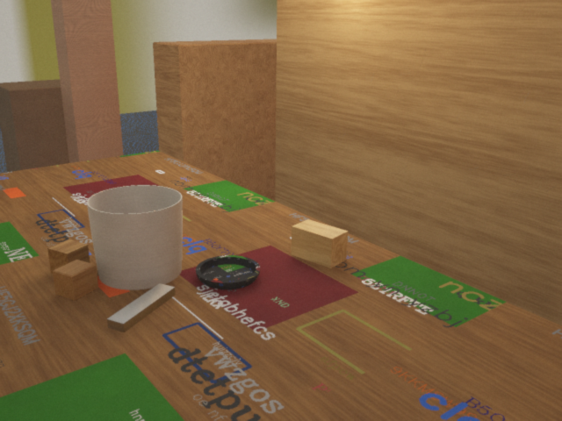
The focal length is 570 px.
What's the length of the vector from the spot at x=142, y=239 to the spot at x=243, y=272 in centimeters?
11.9
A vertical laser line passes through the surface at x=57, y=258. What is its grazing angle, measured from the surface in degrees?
0
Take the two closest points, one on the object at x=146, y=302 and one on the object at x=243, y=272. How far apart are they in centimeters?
3.1
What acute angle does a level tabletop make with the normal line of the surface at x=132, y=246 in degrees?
3
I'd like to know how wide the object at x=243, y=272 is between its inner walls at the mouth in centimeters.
6.1
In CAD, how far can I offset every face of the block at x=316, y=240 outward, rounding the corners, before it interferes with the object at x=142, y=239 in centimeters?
12.8
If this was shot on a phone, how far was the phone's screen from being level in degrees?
71
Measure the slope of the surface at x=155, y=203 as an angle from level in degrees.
88
